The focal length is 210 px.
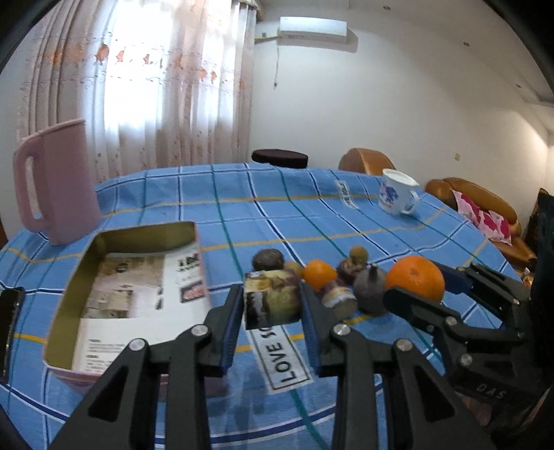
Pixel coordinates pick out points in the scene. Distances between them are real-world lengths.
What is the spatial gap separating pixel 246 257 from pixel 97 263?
0.210m

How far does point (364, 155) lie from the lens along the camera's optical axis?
138.8 centimetres

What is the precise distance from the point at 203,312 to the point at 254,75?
2.766 meters

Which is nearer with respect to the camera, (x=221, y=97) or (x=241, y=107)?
(x=221, y=97)

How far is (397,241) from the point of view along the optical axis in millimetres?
344

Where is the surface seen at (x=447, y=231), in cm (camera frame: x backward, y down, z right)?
(-37.5, -1.3, 42.3)

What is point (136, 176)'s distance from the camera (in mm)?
397

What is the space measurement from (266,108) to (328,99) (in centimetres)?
75.6

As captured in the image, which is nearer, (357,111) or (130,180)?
(130,180)

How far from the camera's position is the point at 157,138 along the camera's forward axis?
1.142m

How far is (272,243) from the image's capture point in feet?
1.018

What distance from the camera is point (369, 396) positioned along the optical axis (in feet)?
0.143

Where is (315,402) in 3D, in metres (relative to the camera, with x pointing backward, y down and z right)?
(-0.123, 0.127, 0.035)

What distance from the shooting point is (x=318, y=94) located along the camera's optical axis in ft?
6.737

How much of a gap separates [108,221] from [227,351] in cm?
40.3

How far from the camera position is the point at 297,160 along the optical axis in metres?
2.034

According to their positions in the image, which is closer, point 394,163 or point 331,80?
point 331,80

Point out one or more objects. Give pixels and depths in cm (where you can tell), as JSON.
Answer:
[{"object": "pink jug", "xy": [55, 187]}, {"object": "short brownish chunk", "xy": [272, 300], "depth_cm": 10.4}, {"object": "stem", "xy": [373, 273], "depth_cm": 19.6}, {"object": "open tin box", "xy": [139, 287], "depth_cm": 20.5}]
